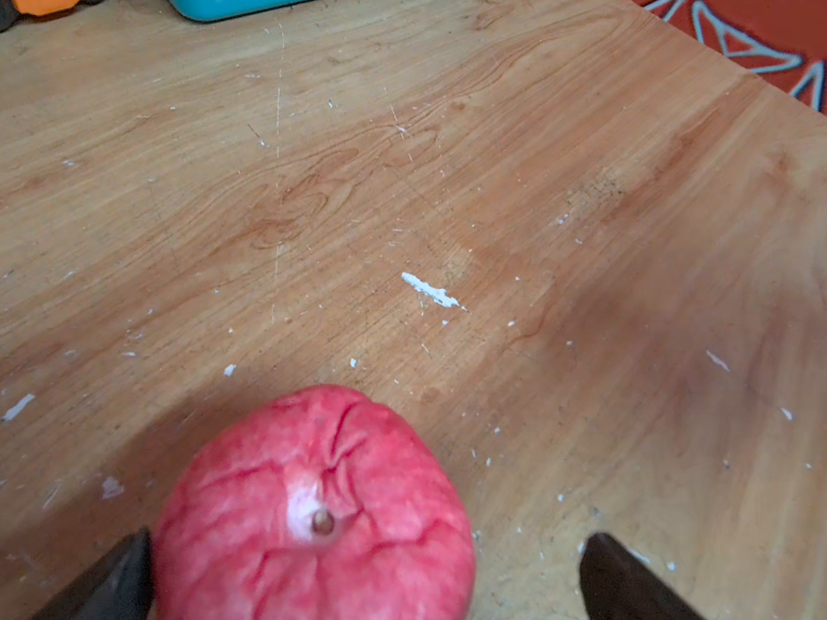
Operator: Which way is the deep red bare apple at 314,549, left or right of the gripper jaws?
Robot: left
